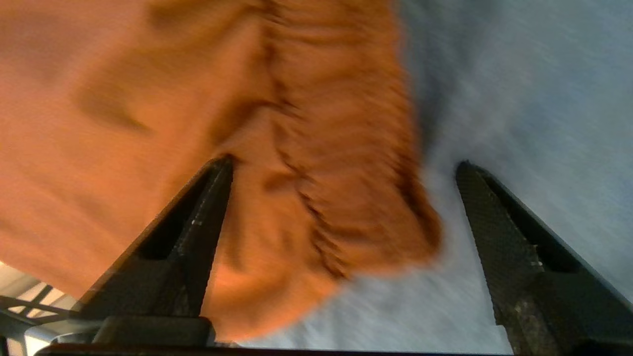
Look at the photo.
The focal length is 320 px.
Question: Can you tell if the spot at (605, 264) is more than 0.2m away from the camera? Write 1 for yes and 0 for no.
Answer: 0

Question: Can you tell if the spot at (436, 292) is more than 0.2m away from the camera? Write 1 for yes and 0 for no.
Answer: 0

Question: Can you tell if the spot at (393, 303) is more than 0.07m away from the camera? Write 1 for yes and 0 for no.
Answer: 1

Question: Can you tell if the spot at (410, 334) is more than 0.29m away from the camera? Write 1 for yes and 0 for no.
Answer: 0

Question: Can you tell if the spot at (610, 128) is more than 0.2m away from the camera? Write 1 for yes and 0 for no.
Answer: 0

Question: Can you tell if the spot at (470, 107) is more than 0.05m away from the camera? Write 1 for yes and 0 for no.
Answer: 1

